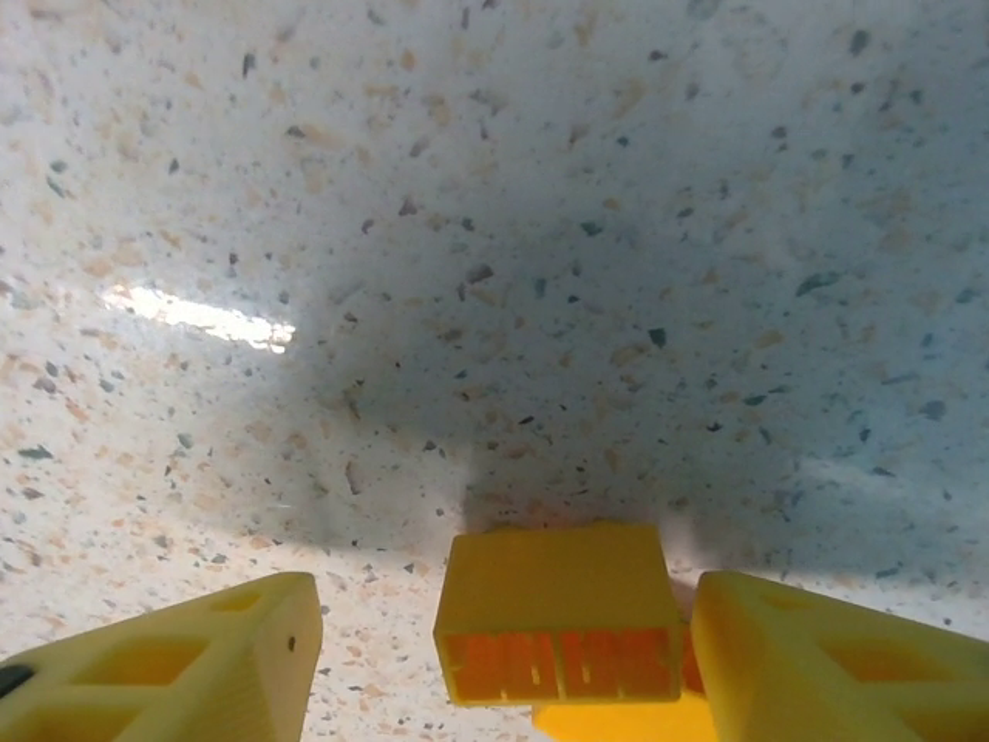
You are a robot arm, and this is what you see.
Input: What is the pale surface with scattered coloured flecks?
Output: A speckled tabletop or floor
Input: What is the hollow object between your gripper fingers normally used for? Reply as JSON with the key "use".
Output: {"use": "building things by snapping it together with other bricks"}
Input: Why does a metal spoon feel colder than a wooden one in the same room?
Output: Metal conducts heat away from your hand faster than wood does.
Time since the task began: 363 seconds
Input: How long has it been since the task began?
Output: 363 seconds
Input: How much is the width of the yellow lego @ (x=557, y=611)? [millimeters]
Output: 32
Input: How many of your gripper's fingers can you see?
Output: Two
